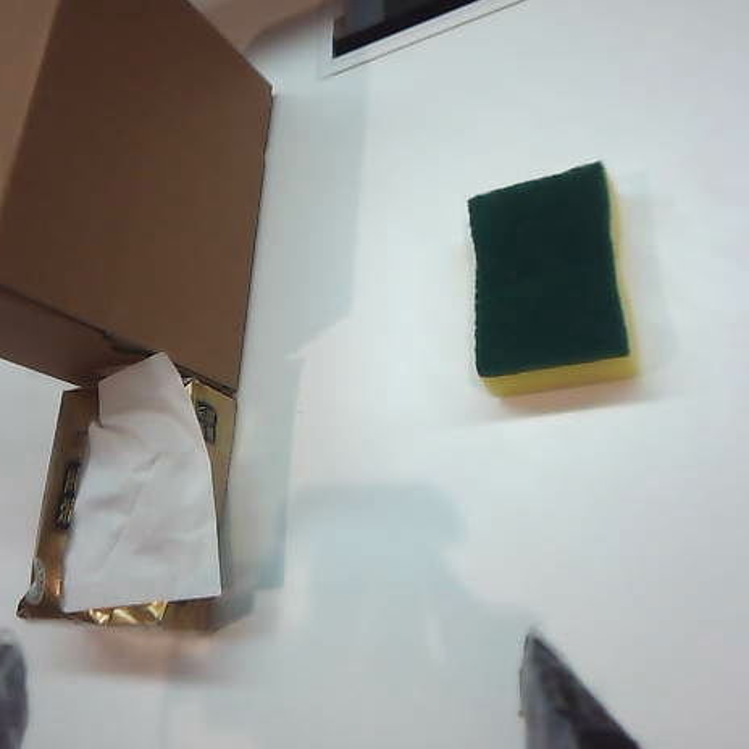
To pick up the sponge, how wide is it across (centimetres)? Approximately 6.7 cm.
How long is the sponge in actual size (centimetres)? Approximately 10.7 cm.
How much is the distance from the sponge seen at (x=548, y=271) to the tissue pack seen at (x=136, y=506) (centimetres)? Approximately 24.4 cm.
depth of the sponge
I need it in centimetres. Approximately 35.3 cm.
